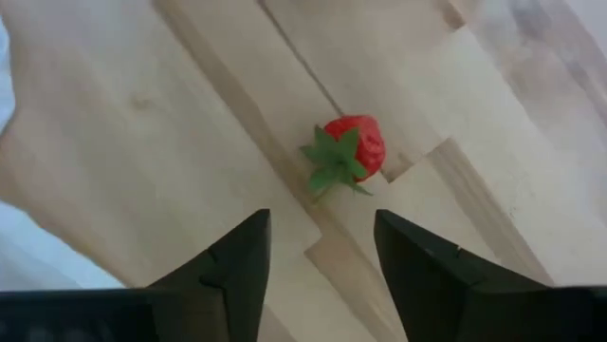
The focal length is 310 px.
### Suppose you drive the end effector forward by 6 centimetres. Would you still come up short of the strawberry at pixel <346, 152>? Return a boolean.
false

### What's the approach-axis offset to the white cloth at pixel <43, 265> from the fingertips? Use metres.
0.020 metres

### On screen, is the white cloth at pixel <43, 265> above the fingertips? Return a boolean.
false

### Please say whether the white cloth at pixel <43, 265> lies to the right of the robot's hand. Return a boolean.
false

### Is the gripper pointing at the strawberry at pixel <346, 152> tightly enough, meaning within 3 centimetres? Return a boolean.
true

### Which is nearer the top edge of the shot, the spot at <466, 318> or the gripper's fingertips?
the gripper's fingertips

